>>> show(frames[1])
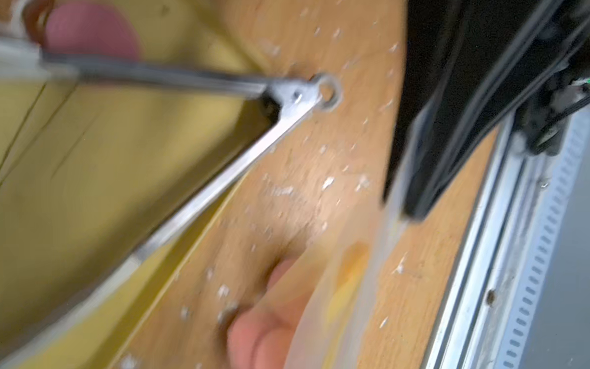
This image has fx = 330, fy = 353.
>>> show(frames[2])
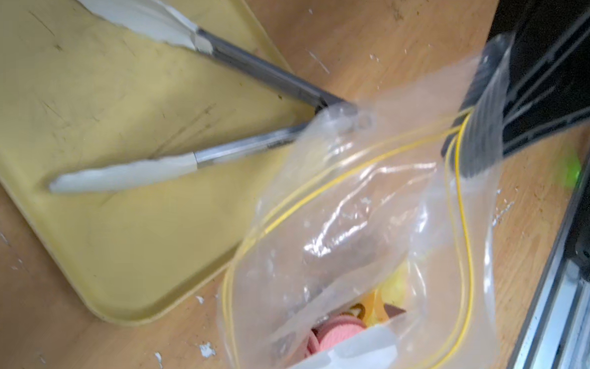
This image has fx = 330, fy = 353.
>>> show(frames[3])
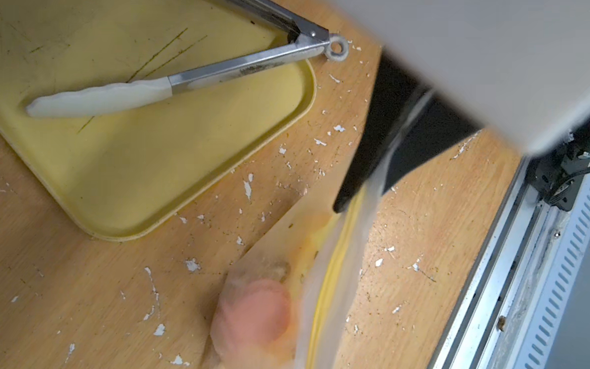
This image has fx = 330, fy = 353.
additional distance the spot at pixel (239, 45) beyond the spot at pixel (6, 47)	0.061 metres.
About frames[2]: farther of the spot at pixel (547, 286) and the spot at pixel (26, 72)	The spot at pixel (547, 286).
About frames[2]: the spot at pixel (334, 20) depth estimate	0.359 metres.
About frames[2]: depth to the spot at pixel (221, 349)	0.228 metres.
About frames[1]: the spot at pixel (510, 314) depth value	0.335 metres.
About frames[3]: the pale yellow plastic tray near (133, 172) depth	0.257 metres.
